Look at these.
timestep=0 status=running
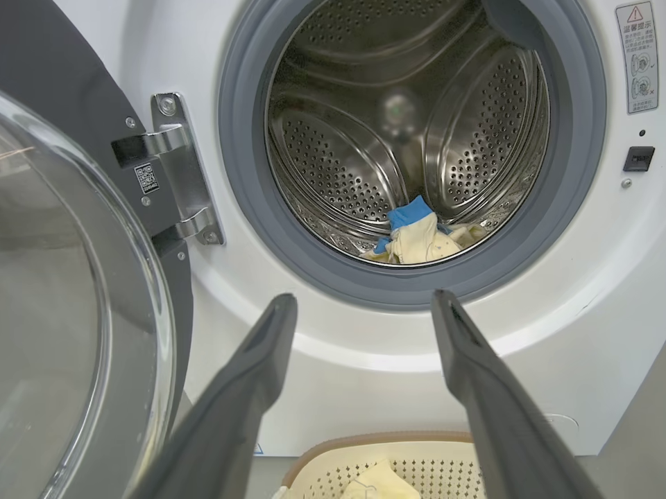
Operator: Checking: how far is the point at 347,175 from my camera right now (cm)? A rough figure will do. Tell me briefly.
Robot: Around 68 centimetres.
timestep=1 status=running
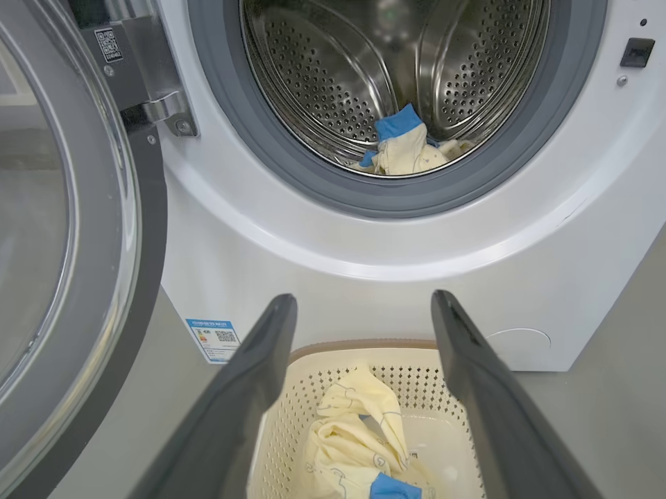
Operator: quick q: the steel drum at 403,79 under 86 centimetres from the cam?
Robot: yes
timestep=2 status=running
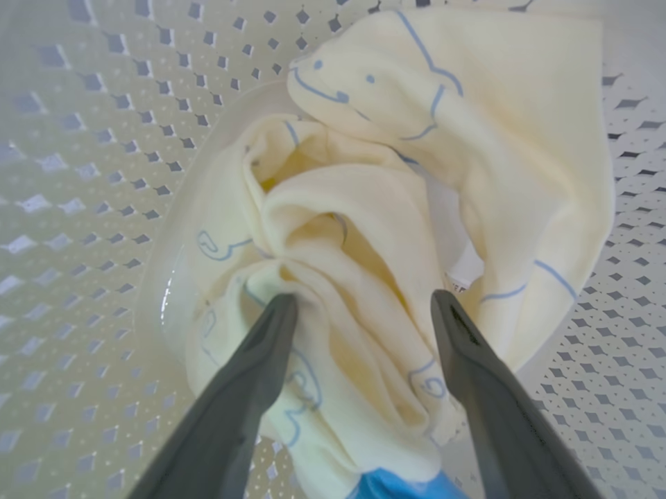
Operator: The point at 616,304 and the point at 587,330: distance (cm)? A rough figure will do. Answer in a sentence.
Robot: My estimate is 2 centimetres.
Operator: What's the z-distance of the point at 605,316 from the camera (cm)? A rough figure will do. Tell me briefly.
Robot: Roughly 18 centimetres.
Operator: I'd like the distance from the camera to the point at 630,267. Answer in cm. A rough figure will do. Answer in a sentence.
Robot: I'd estimate 16 centimetres.
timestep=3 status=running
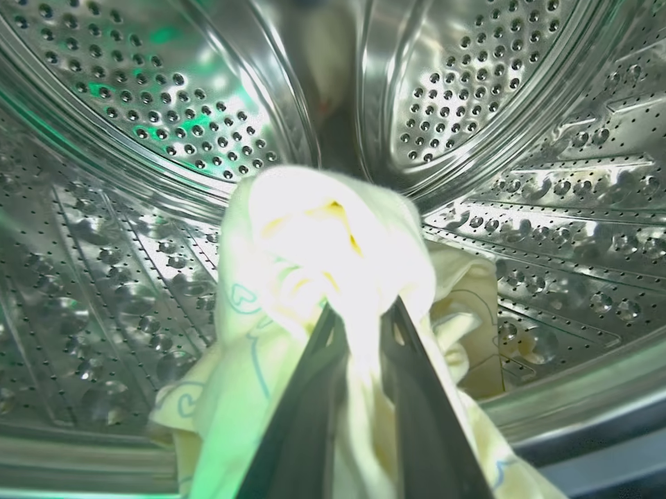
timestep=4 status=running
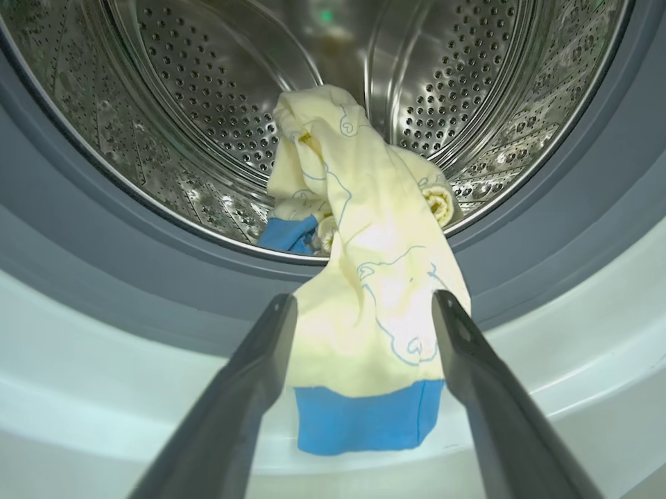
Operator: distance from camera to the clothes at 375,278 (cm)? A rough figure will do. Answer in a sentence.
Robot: I'd estimate 16 centimetres.
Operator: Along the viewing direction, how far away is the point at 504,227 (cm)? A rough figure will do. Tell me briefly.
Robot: 19 centimetres, roughly.
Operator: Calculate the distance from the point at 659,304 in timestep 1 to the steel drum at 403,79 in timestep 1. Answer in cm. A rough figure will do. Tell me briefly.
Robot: Best guess: 64 centimetres.
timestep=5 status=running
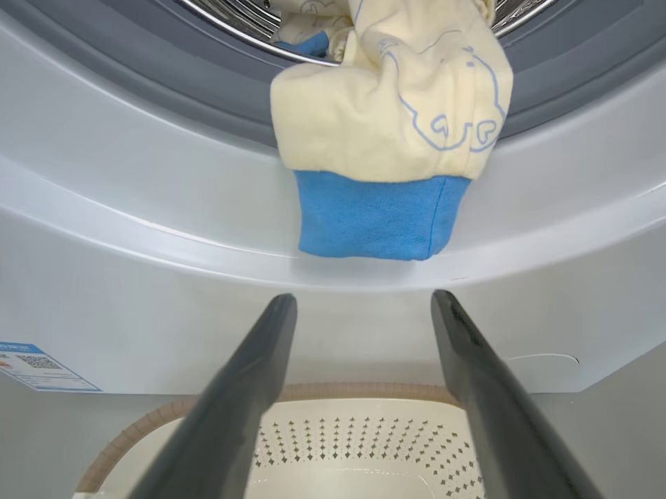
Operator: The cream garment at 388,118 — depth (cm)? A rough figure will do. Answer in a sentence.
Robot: The depth is 12 centimetres.
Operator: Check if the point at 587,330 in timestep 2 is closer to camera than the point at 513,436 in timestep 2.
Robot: no
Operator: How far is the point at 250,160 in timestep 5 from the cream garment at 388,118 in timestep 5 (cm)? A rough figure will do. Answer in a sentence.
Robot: They're about 7 centimetres apart.
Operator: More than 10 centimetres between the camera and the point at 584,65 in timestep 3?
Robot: yes
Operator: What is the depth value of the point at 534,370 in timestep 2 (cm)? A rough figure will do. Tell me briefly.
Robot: Maybe 20 centimetres.
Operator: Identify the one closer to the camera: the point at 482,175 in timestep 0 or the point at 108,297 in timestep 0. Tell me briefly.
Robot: Looks like the point at 108,297 in timestep 0.
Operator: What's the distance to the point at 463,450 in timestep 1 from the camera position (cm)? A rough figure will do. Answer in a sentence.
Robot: The depth is 43 centimetres.
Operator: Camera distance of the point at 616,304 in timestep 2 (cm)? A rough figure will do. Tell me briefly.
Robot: Depth: 17 centimetres.
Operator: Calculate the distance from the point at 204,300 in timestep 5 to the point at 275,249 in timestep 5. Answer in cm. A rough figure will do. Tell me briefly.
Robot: Around 6 centimetres.
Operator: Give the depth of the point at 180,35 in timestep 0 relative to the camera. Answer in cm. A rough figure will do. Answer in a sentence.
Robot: It's about 28 centimetres away.
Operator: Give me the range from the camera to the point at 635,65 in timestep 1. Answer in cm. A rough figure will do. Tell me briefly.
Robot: 25 centimetres, roughly.
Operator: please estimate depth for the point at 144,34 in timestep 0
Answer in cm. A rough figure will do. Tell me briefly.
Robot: Roughly 27 centimetres.
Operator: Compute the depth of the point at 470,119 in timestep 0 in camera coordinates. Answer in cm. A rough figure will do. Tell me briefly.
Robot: 59 centimetres or so.
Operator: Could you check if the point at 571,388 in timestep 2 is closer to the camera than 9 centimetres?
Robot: no
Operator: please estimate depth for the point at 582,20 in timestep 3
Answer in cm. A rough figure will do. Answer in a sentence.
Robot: It's 23 centimetres away.
